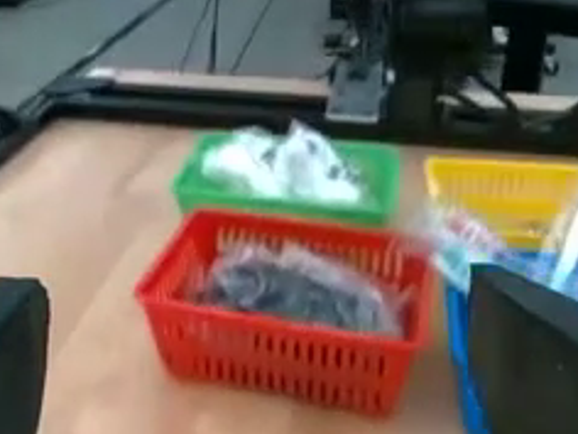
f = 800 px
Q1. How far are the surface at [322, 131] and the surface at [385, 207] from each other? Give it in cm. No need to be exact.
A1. 25 cm

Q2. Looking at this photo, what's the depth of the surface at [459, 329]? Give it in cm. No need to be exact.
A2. 42 cm

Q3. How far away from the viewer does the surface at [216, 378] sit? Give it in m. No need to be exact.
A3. 0.44 m

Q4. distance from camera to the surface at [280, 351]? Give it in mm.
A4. 417 mm

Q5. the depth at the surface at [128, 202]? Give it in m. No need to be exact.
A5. 0.64 m

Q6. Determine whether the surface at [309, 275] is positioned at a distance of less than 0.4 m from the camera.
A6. No

